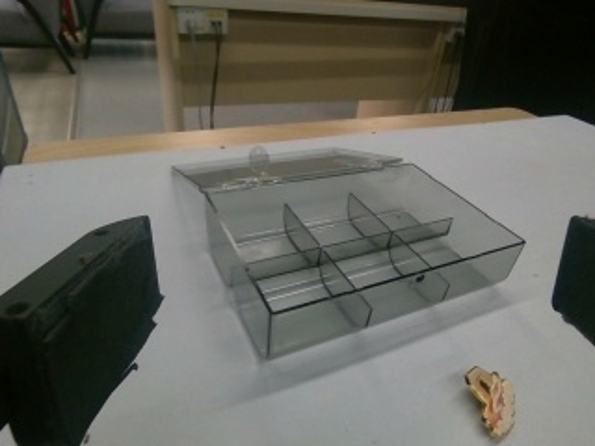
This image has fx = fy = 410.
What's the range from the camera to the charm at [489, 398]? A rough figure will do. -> 20 centimeters
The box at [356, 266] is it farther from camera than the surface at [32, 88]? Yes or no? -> no
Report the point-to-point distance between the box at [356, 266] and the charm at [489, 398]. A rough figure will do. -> 12 centimeters
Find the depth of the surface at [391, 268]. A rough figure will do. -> 29 centimeters
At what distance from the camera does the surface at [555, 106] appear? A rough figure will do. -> 113 centimeters
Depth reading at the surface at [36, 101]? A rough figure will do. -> 259 centimeters
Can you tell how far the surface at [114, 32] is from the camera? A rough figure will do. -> 380 centimeters
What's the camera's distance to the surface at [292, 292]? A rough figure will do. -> 26 centimeters
